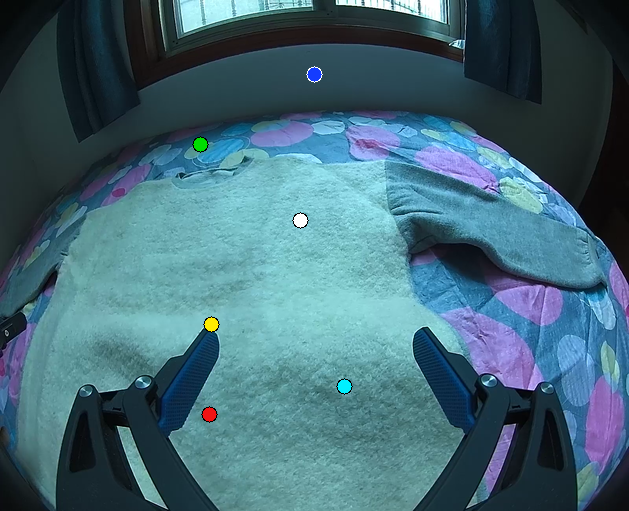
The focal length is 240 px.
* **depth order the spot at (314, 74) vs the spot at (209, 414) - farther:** the spot at (314, 74)
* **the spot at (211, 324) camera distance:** 18.9cm
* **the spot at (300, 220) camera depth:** 27.9cm
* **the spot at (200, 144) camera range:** 50.0cm
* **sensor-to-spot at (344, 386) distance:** 14.5cm
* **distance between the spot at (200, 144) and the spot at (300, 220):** 42.4cm
